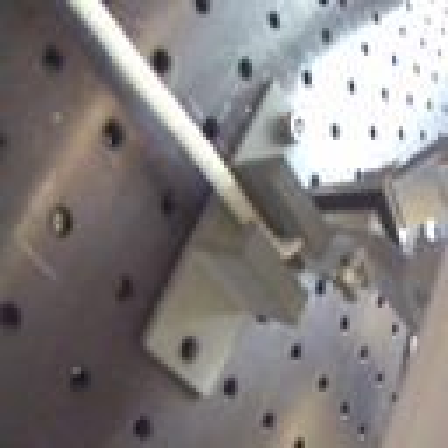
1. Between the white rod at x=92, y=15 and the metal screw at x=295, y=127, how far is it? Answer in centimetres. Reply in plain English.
Between the metal screw at x=295, y=127 and the white rod at x=92, y=15, the distance is 8.1 centimeters.
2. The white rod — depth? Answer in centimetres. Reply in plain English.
The camera sees the white rod at a depth of 9.2 centimeters.
